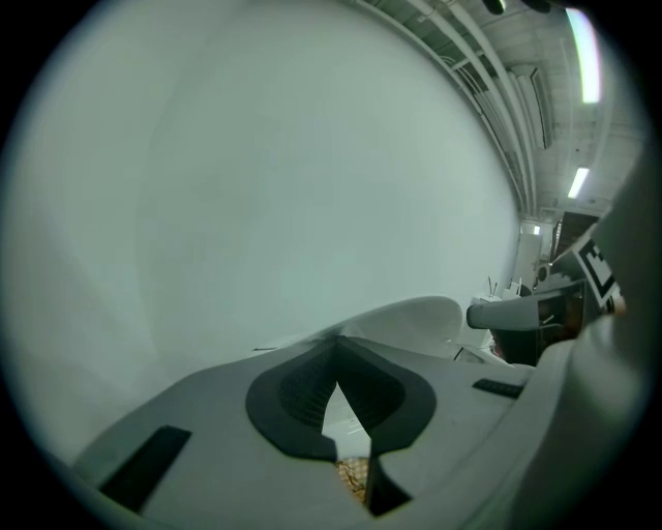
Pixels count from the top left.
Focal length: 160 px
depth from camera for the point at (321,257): Looks like 55 centimetres.
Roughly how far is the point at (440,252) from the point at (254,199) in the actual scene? Approximately 97 centimetres.
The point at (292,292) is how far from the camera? 54 centimetres.
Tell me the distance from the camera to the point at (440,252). Close to 82 centimetres.
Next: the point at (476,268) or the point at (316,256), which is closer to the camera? Pretty sure it's the point at (316,256).
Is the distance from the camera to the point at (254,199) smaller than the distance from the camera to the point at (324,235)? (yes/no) Yes
